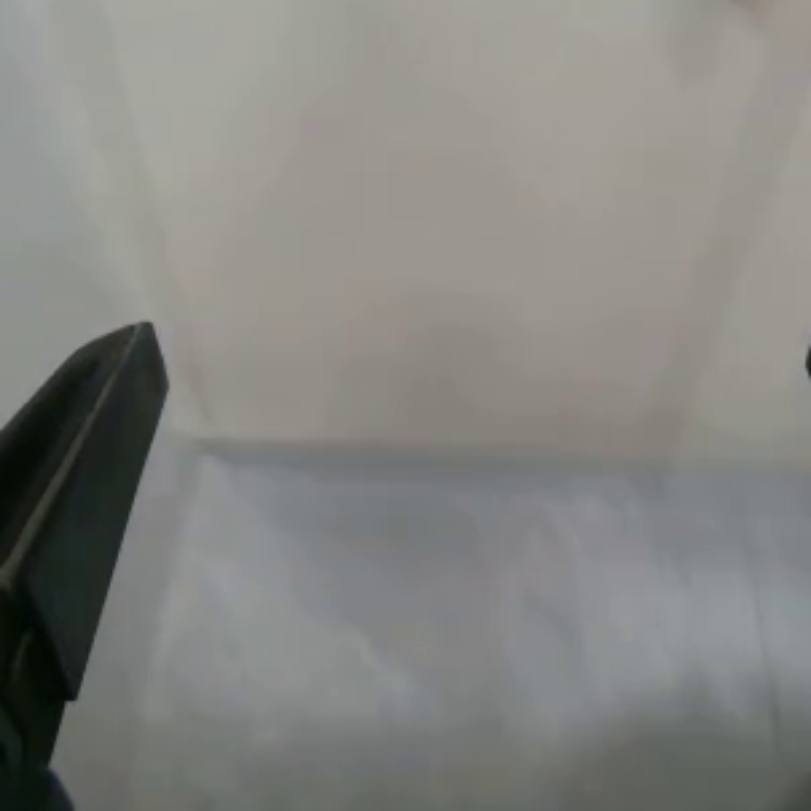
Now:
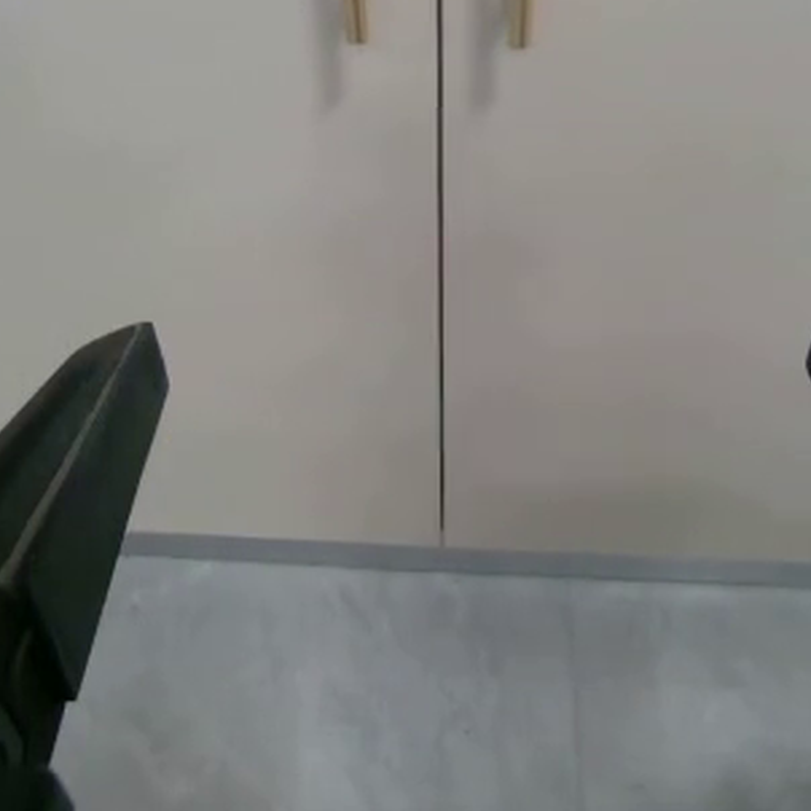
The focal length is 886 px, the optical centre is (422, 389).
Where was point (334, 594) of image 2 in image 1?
[521, 516]
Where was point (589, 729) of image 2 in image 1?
[767, 642]
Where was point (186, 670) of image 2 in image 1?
[396, 586]
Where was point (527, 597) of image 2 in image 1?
[698, 521]
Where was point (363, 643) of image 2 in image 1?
[555, 562]
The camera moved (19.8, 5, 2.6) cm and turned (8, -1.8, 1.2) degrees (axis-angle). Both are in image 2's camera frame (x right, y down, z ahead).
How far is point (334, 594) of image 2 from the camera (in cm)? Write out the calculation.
In image 1: (521, 516)
Lens distortion: small
Corrected for the turn = (521, 516) rotated by (-8, 1.8, -1.2) degrees = (557, 644)
Disparity in x = 557 - 334 = 223 px
Pixels from centre = 557 - 422 = 135 px
Depth = (focal length × move right - pixels from centre × move ahead) / disparity = (886 × 19.8 - 135 × 2.6) / 223 = (17542.8 - 351) / 223 = 17191.8 / 223 = 77.1 cm
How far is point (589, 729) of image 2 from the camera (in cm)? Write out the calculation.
In image 1: (767, 642)
Lens distortion: small
Corrected for the turn = (767, 642) rotated by (-8, 1.8, -1.2) degrees = (825, 779)
Disparity in x = 825 - 589 = 236 px
Pixels from centre = 825 - 422 = 403 px
Depth = (focal length × move right - pixels from centre × move ahead) / disparity = (886 × 19.8 - 403 × 2.6) / 236 = (17542.8 - 1047.8) / 236 = 16495 / 236 = 69.9 cm
